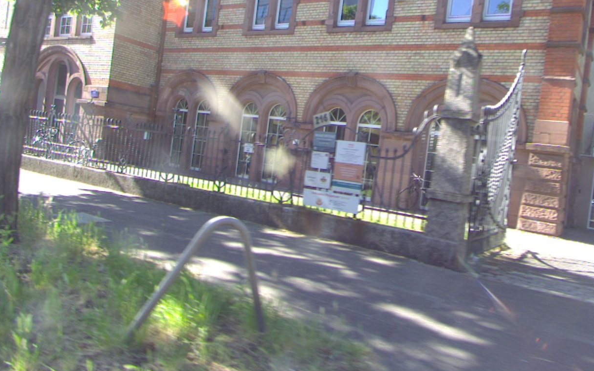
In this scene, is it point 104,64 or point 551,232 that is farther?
point 104,64

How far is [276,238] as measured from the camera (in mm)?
7196

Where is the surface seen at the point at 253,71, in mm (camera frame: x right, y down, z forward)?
(-1440, -3710, 16232)

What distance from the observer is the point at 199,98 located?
17939 millimetres

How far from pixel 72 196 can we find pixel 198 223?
308 centimetres

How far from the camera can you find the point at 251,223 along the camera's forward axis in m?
8.25

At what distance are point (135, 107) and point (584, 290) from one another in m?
16.4

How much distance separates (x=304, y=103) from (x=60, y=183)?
23.5 ft

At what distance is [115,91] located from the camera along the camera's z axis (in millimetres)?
17688

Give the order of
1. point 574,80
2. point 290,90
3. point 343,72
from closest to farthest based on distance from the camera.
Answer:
1. point 574,80
2. point 343,72
3. point 290,90

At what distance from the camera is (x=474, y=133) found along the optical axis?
6167 mm

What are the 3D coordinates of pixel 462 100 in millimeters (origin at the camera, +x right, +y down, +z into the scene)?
(2179, -1081, 6130)

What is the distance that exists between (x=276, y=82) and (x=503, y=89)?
23.7 feet

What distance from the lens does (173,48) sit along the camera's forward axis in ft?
61.2

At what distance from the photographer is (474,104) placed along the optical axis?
6.21 metres

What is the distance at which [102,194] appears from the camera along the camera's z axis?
9992mm

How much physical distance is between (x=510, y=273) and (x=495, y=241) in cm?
163

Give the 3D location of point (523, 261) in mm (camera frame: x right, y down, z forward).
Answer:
(3618, 1160, 7444)

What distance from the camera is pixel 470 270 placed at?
248 inches

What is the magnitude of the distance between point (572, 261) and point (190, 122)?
13.9 metres

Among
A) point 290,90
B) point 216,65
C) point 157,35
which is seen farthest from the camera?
point 157,35

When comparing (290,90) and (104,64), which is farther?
(104,64)

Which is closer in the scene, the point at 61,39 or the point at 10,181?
the point at 10,181
